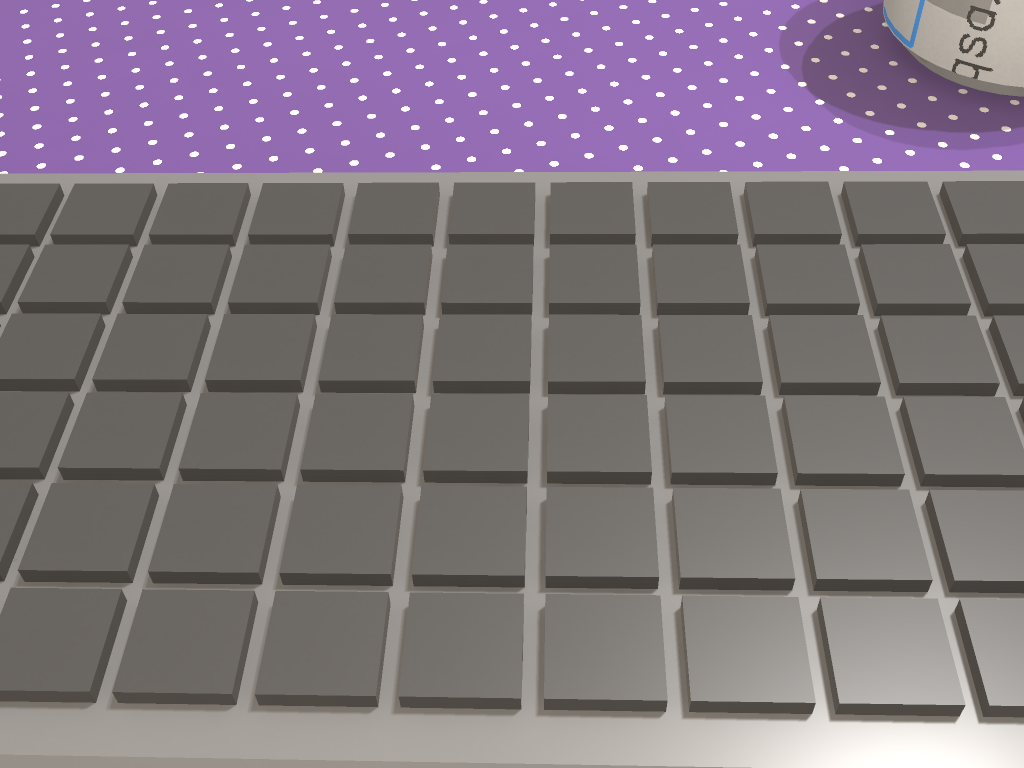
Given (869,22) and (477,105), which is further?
(869,22)

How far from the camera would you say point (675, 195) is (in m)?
0.22

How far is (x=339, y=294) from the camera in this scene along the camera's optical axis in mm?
205

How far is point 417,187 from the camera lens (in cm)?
22.6

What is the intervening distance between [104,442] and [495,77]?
0.478 ft

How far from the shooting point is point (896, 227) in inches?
8.40

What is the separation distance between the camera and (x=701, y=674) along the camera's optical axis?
151mm

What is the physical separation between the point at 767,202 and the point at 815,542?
79 millimetres

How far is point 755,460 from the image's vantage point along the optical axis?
0.18 meters

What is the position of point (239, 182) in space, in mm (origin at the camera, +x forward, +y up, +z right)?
(233, 41, -55)

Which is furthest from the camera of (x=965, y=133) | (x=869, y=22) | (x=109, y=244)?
(x=869, y=22)

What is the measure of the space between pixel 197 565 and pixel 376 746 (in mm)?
38

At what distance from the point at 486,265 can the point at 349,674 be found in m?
0.08

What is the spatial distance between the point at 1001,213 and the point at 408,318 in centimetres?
11.3

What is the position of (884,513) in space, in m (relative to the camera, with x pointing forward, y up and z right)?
(0.168, -0.019, 0.055)

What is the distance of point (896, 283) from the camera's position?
20.3 cm

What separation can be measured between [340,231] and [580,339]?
0.06m

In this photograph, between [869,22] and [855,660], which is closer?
[855,660]

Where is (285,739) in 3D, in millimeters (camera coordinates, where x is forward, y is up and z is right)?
(150, -46, -29)

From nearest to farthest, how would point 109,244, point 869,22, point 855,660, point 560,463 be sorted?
1. point 855,660
2. point 560,463
3. point 109,244
4. point 869,22

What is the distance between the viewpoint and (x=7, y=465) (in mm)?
179

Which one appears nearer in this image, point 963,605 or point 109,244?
point 963,605

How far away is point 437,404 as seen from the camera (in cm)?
18.6
